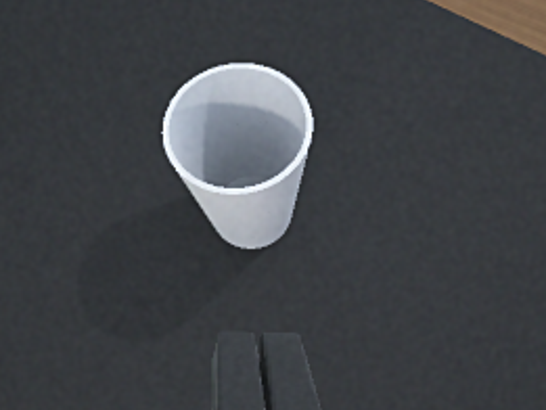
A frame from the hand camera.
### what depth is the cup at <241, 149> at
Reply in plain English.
I'd say 40 cm.

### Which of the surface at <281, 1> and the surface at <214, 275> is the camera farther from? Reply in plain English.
The surface at <281, 1> lies farther out.

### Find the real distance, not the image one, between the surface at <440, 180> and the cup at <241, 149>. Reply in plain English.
The distance is about 13 cm.

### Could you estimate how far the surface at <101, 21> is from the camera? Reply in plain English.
49 cm from the camera.

